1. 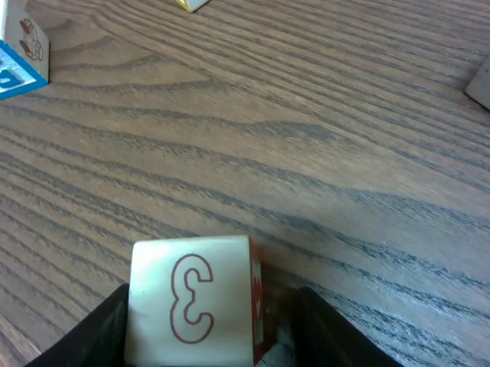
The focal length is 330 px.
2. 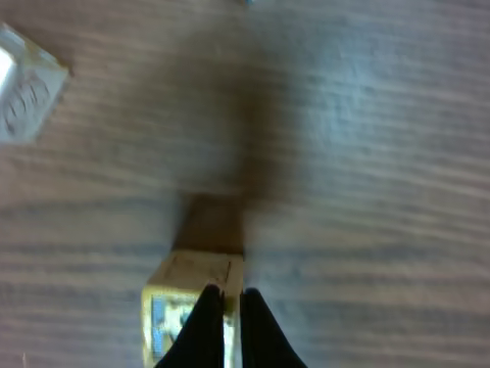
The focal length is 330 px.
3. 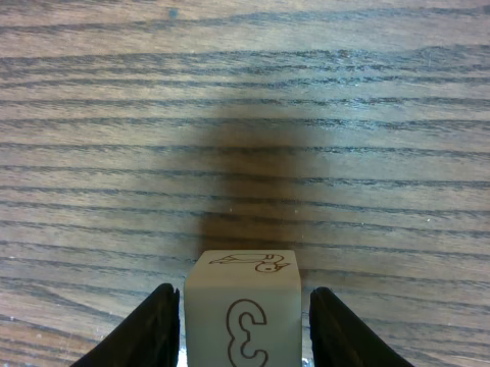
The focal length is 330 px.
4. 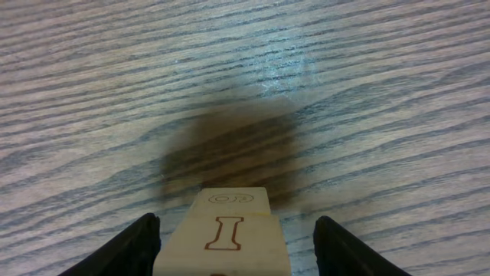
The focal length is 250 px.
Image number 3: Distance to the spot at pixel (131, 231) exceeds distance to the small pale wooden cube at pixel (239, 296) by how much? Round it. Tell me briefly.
About 4 cm further away.
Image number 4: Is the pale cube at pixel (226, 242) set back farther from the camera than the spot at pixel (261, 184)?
no
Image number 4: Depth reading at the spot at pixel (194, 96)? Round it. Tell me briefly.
11 cm.
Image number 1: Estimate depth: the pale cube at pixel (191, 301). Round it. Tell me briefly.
Approximately 7 cm.
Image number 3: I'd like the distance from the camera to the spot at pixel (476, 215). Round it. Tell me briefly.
About 11 cm from the camera.
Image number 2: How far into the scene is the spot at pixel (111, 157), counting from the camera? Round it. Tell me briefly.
Roughly 12 cm from the viewpoint.
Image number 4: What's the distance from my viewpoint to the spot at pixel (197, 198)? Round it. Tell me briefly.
Roughly 10 cm.
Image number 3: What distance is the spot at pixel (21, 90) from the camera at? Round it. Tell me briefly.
I'd say 12 cm.
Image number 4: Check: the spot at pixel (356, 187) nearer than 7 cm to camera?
no
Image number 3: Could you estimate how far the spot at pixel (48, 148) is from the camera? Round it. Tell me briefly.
It's 12 cm away.
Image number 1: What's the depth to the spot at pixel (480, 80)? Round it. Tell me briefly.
Close to 11 cm.
